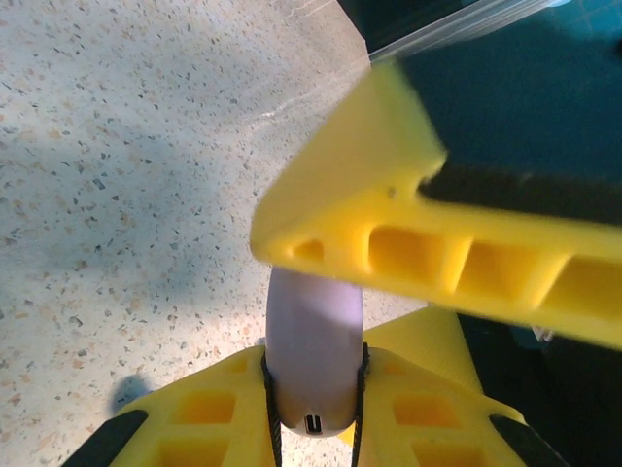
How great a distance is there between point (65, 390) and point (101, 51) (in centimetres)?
13.5

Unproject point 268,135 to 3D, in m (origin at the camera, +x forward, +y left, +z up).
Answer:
(0.268, 0.030, 0.069)

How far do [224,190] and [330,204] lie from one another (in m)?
0.167

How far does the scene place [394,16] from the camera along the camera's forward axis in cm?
59.2

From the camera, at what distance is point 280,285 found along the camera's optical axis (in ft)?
0.251

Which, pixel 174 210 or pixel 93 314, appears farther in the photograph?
pixel 174 210

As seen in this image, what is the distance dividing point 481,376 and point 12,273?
0.475ft

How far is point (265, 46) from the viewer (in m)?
0.301

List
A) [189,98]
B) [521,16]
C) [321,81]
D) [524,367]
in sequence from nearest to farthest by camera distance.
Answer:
[524,367] → [189,98] → [321,81] → [521,16]

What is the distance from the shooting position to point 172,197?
175 mm

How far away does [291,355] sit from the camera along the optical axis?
2.97 inches

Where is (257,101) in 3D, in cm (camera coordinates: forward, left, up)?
(26.5, 3.8, 9.2)

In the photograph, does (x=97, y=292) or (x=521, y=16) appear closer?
(x=97, y=292)

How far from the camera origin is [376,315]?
361mm

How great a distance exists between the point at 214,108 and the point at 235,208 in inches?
2.39

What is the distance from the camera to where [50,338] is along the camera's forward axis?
4.57 inches

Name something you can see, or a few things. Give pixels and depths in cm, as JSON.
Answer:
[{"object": "lilac case", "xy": [314, 337], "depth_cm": 7.5}]

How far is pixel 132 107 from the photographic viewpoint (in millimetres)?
167
